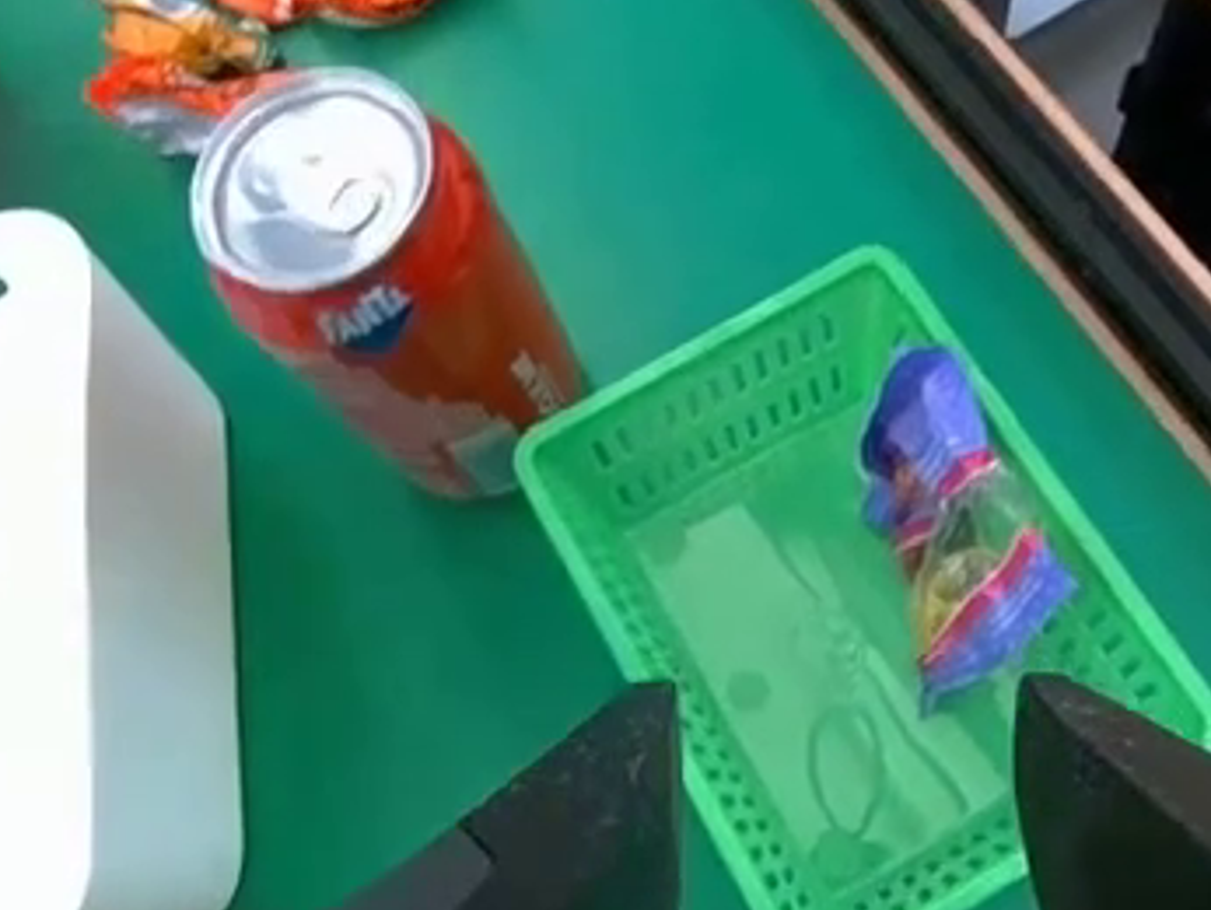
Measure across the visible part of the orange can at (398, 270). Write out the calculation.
Actual size ≈ 5.9 cm
Edge pixels: (306, 375), (482, 175)
Apparent size = √((482 - 306)² + (375 - 175)²) = 266 px
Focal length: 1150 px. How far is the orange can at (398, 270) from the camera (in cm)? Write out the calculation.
Distance from the camera = focal length × actual size / apparent size = 1150 × 5.9 / 266 = 25.5 cm
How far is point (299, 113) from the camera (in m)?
0.248
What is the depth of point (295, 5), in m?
0.408
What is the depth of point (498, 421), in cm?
29.9
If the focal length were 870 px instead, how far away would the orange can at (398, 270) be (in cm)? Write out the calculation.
Distance from the camera = focal length × actual size / apparent size = 870 × 5.9 / 266 = 19.3 cm
